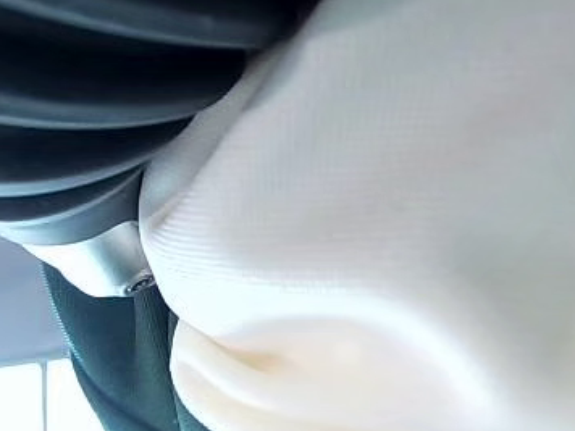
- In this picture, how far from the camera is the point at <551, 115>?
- 5.9 centimetres
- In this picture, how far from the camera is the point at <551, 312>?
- 6.7 centimetres
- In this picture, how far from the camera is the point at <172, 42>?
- 6.3 centimetres
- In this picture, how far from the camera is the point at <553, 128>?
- 5.9 centimetres
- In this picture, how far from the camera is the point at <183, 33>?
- 6.1 centimetres
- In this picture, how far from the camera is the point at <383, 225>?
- 6.5 centimetres
